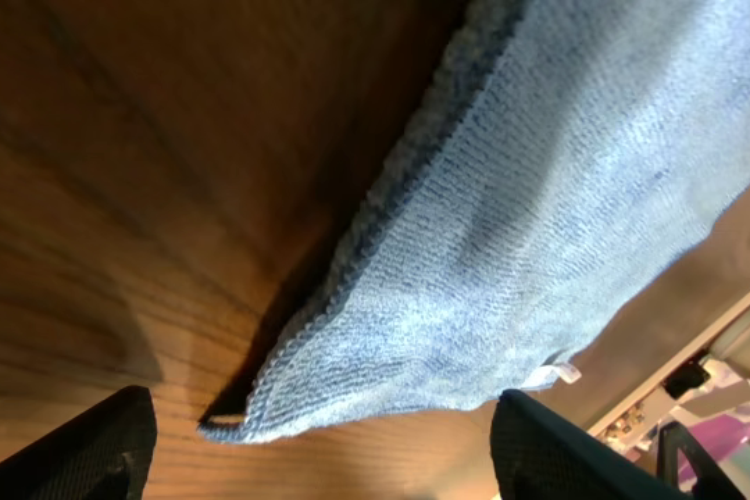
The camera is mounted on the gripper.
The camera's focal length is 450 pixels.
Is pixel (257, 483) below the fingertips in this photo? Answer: Yes.
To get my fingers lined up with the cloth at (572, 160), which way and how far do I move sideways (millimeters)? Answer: right by 73
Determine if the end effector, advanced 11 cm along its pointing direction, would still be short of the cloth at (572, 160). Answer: No.
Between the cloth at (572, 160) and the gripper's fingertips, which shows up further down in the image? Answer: The gripper's fingertips.
